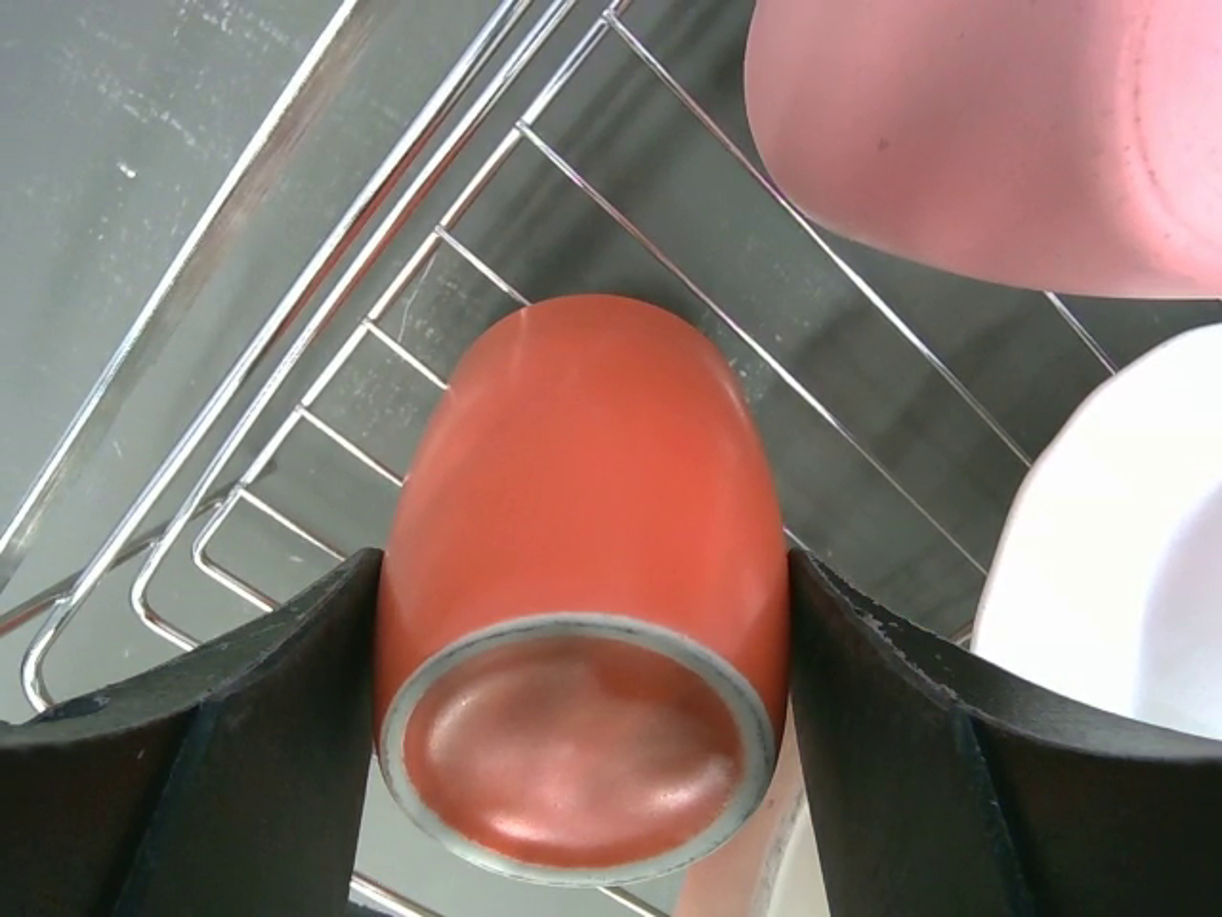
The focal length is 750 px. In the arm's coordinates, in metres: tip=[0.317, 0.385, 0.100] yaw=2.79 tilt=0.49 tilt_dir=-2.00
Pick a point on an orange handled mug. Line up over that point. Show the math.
Orange handled mug: pixel (583, 574)
Where the gripper would land: (592, 566)
Gap right in the picture ≈ -0.002 m
Gap up in the picture ≈ 0.024 m
Picture right, in the arm's axes = (cos(yaw), sin(yaw)) = (cos(2.79), sin(2.79)) = (-0.939, 0.344)
Picture up, in the arm's axes = (-sin(yaw), cos(yaw)) = (-0.344, -0.939)
Move = gap right * picture right + gap up * picture up = -0.002 * (-0.939, 0.344) + 0.024 * (-0.344, -0.939) = (-0.006, -0.023) m
Goal = tip + move = (0.317, 0.385) + (-0.006, -0.023) = (0.311, 0.362) m
Distance to move = sqrt((-0.006)^2 + (-0.023)^2) = 0.024 m
Already lined up (within 0.02 m)? 0.024 >= 0.02, so no
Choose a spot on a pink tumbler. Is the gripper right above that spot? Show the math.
Pink tumbler: pixel (993, 134)
Where the gripper would land: (592, 566)
Gap right in the picture ≈ 0.044 m
Gap up in the picture ≈ 0.078 m
Picture right, in the arm's axes = (cos(yaw), sin(yaw)) = (cos(2.79), sin(2.79)) = (-0.939, 0.344)
Picture up, in the arm's axes = (-sin(yaw), cos(yaw)) = (-0.344, -0.939)
Move = gap right * picture right + gap up * picture up = 0.044 * (-0.939, 0.344) + 0.078 * (-0.344, -0.939) = (-0.068, -0.058) m
Goal = tip + move = (0.317, 0.385) + (-0.068, -0.058) = (0.249, 0.327) m
Distance to move = sqrt((-0.068)^2 + (-0.058)^2) = 0.089 m
Lined up (within 0.02 m)? 0.089 >= 0.02, so no
